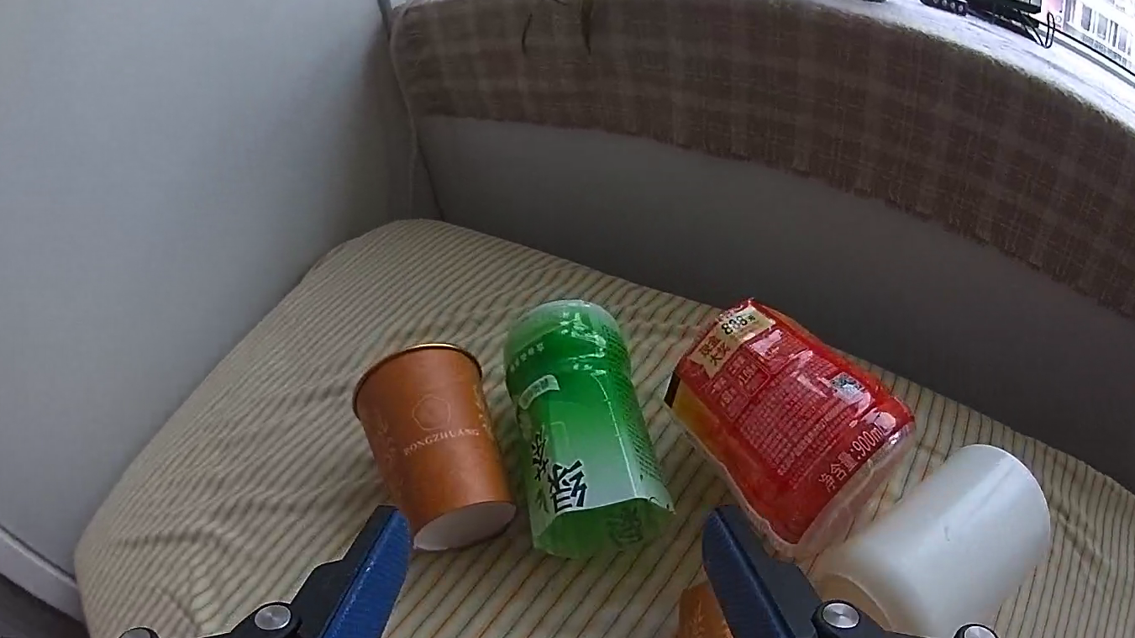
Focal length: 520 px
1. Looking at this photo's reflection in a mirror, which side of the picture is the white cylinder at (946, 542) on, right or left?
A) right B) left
B
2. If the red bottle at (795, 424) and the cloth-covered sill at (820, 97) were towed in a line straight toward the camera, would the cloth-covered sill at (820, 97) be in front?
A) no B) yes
A
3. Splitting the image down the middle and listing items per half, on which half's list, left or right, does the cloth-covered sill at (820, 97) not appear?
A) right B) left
B
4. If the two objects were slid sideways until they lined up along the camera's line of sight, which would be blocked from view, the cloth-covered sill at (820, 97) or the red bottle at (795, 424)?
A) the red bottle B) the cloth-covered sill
B
